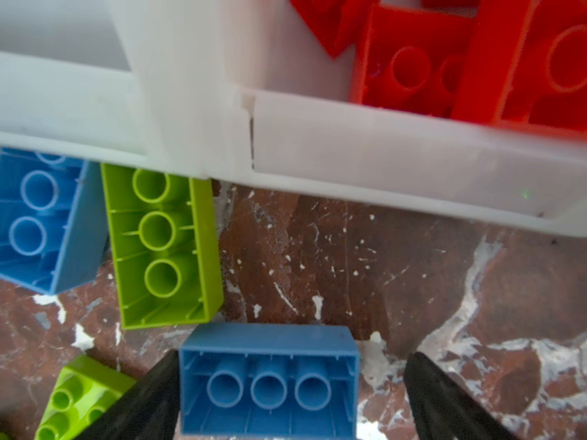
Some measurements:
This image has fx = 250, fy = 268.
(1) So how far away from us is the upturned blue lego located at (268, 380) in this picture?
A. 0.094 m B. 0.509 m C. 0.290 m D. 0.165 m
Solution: A. 0.094 m
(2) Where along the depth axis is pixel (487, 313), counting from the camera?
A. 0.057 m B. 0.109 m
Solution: B. 0.109 m
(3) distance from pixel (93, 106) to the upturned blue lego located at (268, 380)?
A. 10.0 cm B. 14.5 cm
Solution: A. 10.0 cm
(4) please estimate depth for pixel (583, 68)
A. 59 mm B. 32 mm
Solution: A. 59 mm
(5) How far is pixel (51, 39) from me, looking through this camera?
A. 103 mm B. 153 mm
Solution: A. 103 mm
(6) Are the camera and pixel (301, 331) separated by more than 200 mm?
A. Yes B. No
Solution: B. No
